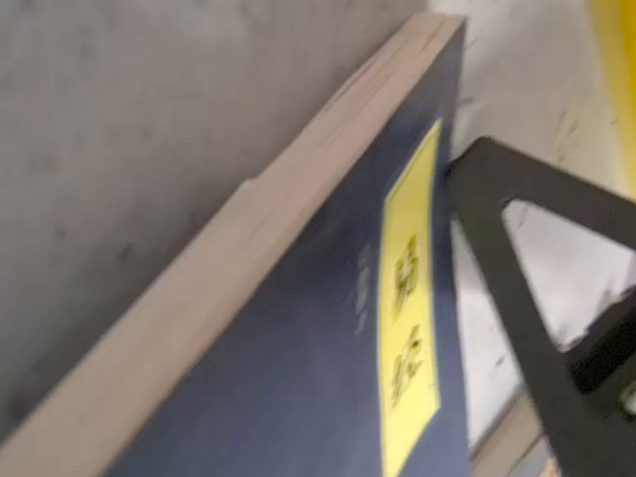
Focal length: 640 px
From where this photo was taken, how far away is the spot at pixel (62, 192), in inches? Roughly 3.4 inches
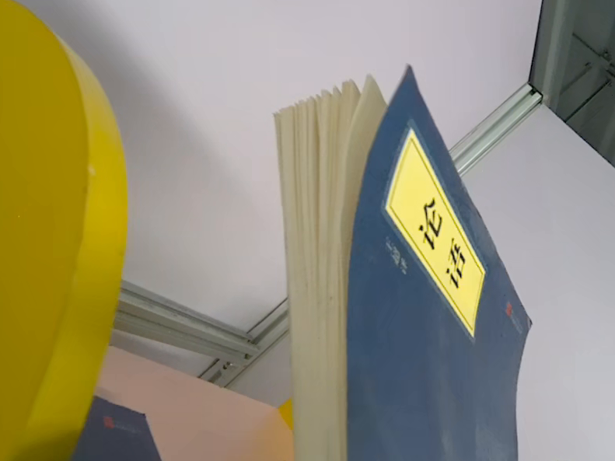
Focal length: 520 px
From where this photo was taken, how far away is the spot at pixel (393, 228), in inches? Roughly 6.4 inches
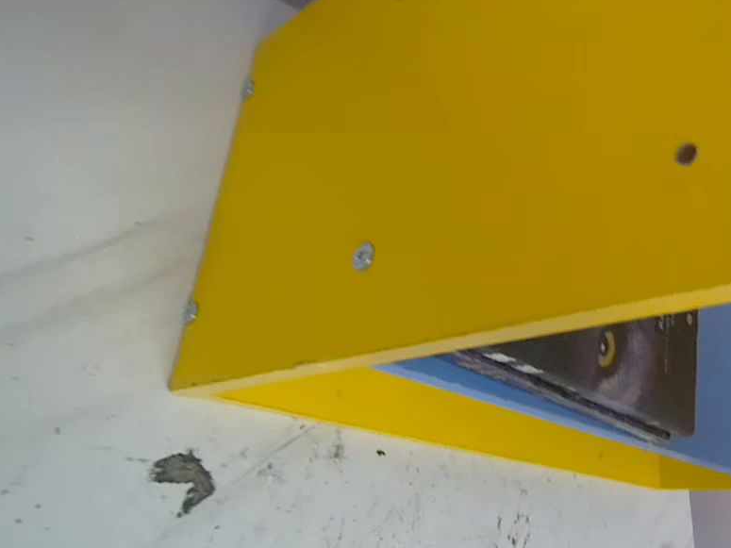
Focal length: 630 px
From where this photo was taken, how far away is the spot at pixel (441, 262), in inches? Roughly 8.6 inches
